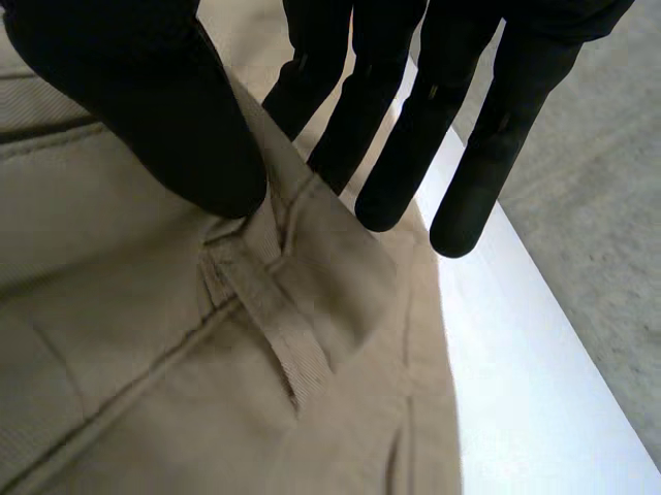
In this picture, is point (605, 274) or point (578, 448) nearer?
point (578, 448)

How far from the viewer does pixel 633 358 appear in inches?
16.97

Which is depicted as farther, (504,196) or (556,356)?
(504,196)

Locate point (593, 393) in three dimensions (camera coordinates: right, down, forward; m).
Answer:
(0.263, 0.148, 0.398)

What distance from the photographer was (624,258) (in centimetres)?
44.3

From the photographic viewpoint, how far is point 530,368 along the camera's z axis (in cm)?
34.0

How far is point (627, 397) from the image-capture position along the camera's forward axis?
0.430m

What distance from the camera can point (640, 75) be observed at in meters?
0.436

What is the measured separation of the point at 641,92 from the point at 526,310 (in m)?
0.274

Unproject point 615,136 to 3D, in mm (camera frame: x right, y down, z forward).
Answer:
(324, -121, 453)

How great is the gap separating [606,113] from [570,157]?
57 mm

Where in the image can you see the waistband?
(243, 264)

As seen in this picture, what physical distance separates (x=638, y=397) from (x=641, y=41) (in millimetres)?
381

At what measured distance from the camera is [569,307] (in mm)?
478

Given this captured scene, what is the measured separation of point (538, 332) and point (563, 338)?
0.056 metres

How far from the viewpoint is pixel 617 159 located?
1.480 ft

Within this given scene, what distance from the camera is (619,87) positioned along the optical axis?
450 millimetres

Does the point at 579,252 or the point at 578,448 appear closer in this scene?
the point at 578,448
